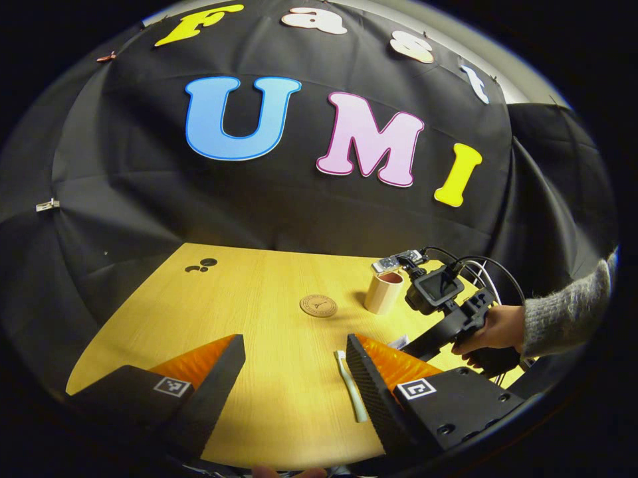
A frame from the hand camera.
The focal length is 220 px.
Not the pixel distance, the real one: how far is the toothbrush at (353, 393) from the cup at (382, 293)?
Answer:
about 26.8 cm
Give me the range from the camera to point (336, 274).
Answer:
about 64.9 cm
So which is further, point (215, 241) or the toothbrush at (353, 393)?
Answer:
point (215, 241)
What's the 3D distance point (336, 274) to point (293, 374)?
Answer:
about 40.1 cm
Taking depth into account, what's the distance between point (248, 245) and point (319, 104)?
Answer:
about 56.7 cm
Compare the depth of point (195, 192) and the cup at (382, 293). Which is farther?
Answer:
point (195, 192)
